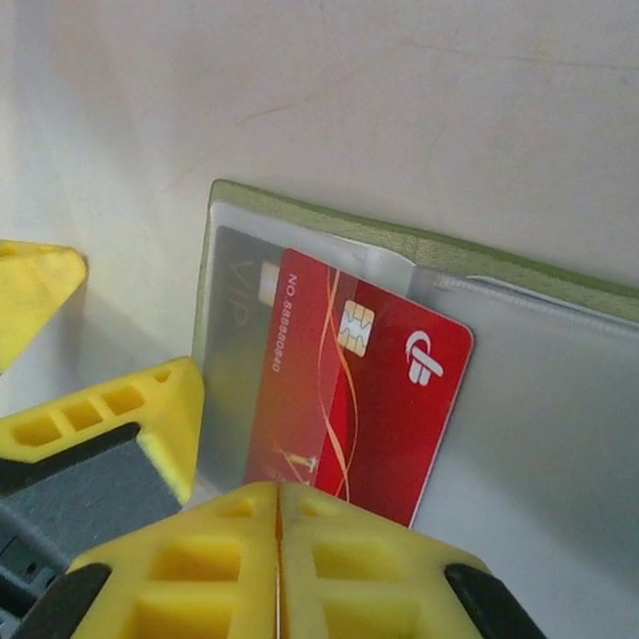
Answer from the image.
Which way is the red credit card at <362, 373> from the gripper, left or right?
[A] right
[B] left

A

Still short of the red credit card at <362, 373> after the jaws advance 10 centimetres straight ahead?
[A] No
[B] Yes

A

